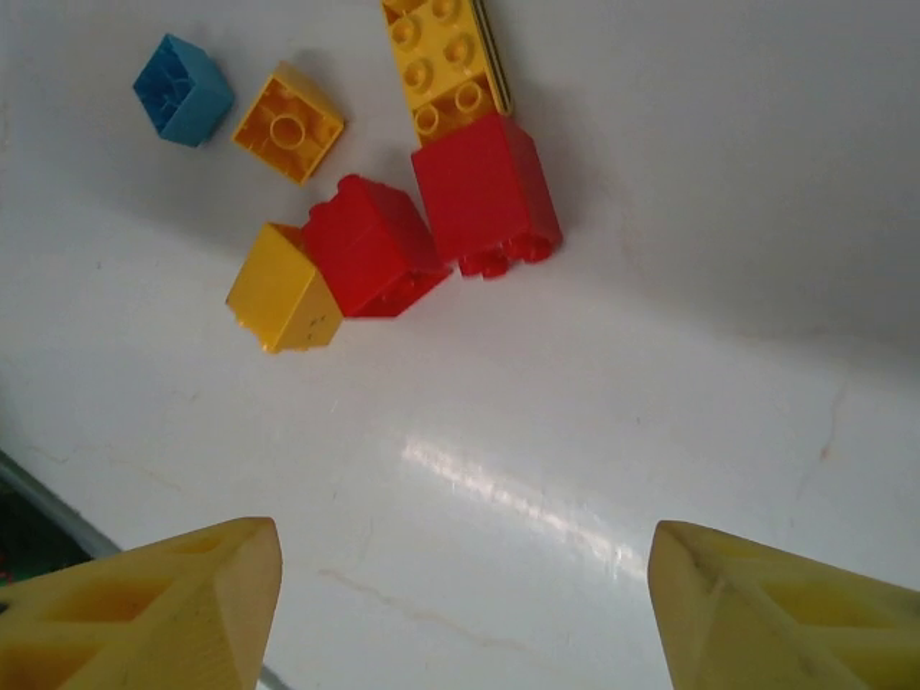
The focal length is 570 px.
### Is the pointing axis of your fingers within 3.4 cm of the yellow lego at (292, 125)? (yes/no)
no

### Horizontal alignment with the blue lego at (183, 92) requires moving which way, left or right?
left

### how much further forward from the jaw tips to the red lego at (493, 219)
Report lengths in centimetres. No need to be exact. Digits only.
10

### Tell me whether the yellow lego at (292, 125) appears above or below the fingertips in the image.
above

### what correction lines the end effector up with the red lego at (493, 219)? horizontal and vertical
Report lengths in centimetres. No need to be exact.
right: 1 / up: 3

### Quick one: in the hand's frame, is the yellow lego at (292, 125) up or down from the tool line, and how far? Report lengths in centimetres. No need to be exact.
up: 5

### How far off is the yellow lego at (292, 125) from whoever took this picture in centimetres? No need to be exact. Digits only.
22

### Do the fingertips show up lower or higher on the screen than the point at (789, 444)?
lower

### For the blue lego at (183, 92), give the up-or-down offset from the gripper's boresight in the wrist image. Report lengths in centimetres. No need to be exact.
up: 6

